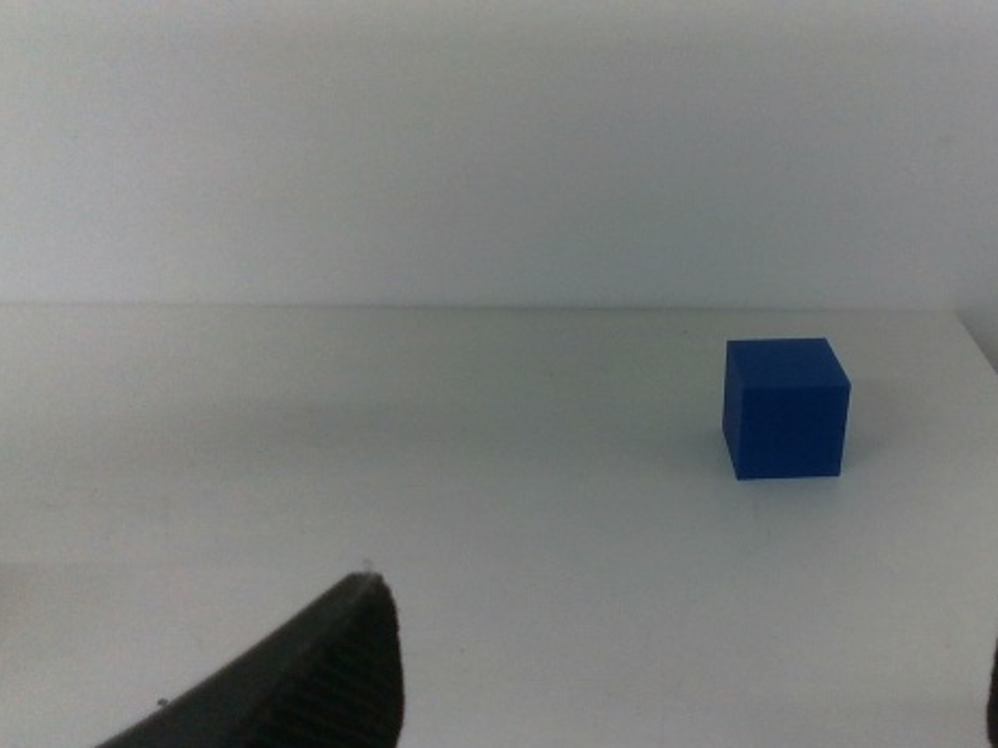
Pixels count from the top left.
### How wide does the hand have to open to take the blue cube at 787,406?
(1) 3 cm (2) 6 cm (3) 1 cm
(2)

